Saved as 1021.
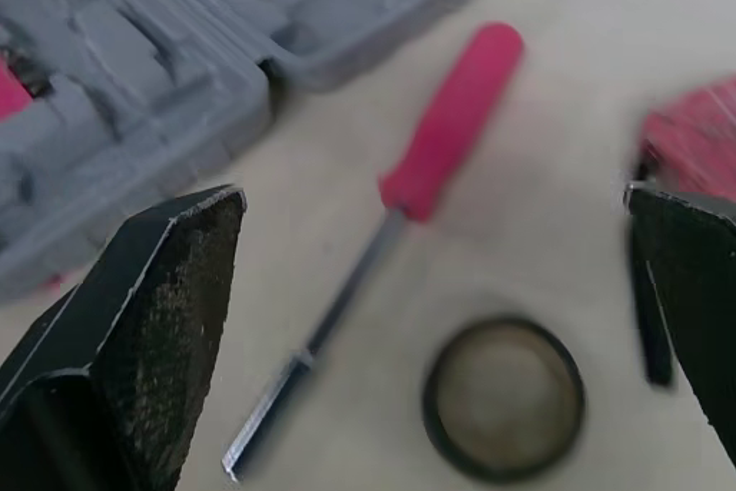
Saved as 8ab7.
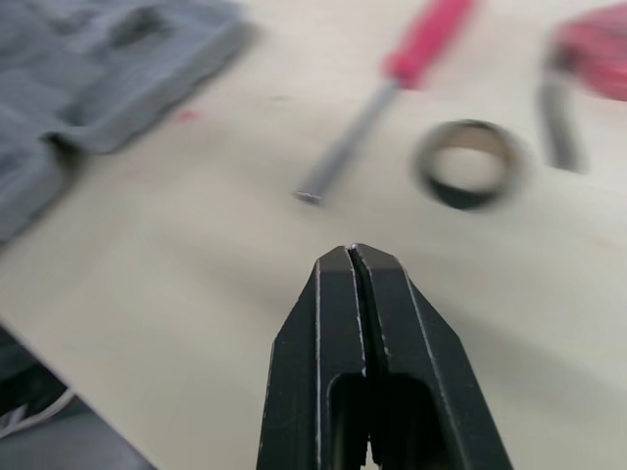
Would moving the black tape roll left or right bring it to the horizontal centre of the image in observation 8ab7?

Left.

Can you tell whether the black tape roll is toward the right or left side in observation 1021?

Right.

